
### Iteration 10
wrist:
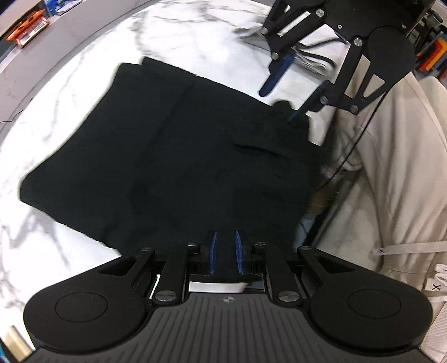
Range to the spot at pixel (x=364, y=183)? About 371 millimetres.
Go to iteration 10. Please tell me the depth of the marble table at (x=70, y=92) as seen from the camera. About 285 millimetres.
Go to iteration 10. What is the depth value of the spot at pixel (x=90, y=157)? About 248 millimetres.

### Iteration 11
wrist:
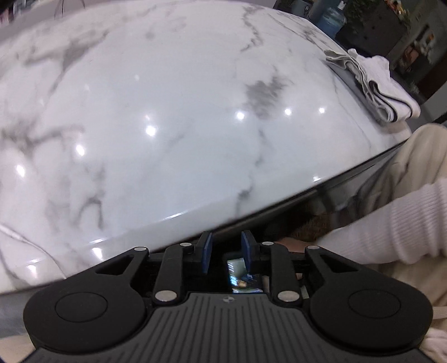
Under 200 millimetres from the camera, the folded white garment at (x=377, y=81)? No.

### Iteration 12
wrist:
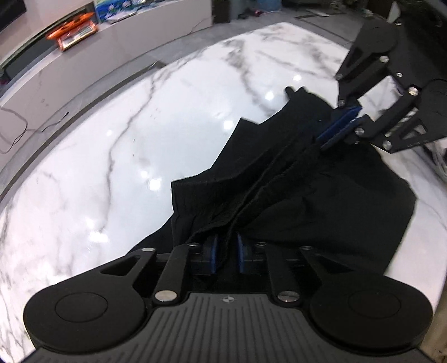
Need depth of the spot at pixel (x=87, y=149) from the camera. About 229 millimetres.
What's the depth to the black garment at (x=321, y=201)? About 181 millimetres.
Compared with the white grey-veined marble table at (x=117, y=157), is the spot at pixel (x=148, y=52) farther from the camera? Yes.

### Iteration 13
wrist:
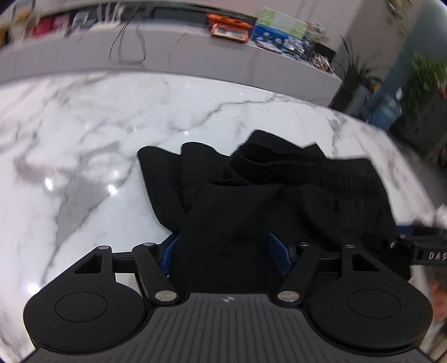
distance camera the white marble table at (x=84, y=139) About 210 millimetres.
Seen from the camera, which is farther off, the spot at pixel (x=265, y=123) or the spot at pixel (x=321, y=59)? The spot at pixel (x=321, y=59).
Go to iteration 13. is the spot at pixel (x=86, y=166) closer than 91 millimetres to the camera No.
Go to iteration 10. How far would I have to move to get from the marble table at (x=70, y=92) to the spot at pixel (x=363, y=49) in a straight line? About 452 millimetres.
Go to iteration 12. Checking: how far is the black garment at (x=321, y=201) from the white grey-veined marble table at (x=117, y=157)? About 227 millimetres.
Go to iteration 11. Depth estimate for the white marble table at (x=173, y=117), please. About 184 millimetres.
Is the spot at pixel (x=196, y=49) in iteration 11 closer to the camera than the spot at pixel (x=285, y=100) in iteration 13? Yes.
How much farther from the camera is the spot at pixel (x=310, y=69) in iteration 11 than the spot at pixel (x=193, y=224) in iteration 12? 151 millimetres.
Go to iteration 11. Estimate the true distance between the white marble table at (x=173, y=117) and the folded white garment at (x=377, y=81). About 396 millimetres.
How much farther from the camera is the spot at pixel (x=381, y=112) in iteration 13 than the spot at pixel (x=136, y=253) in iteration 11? 1596 millimetres.
